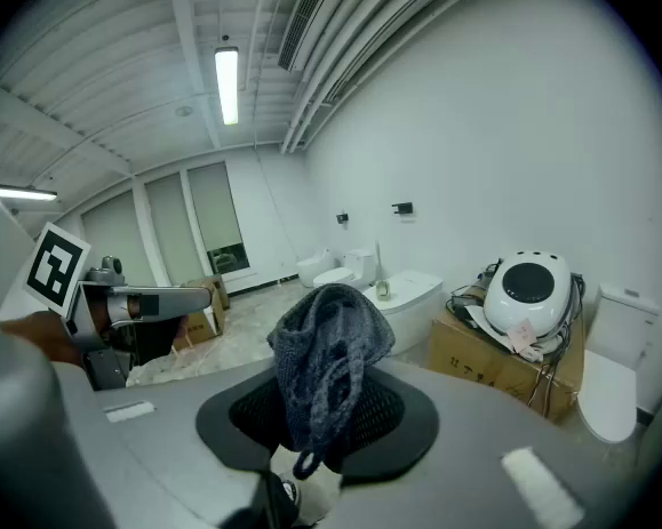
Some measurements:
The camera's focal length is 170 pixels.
I need the depth offset of the spot at (176, 218) relative to the brush located at (382, 283), please. (in metres) -> Compared with the brush located at (382, 283), the spot at (176, 218) is farther from the lens by 1.21 metres.
Is the dark grey knitted cloth located at (328, 357) in excess of 0.15 metres from the lens? -> no
how far is the dark grey knitted cloth located at (328, 357) from the brush located at (382, 283) in real life
(in metres) -> The dark grey knitted cloth located at (328, 357) lies at a distance from the brush located at (382, 283) of about 1.19 metres.
Tell me how far it is between the spot at (241, 323) and the spot at (248, 231). (in metres) -> Taking depth into account, the spot at (241, 323) and the spot at (248, 231) are 1.74 metres apart.
How far does the spot at (258, 391) lie from the point of view of this shot? (in metres) -> The image puts the spot at (258, 391) at a depth of 0.06 metres.
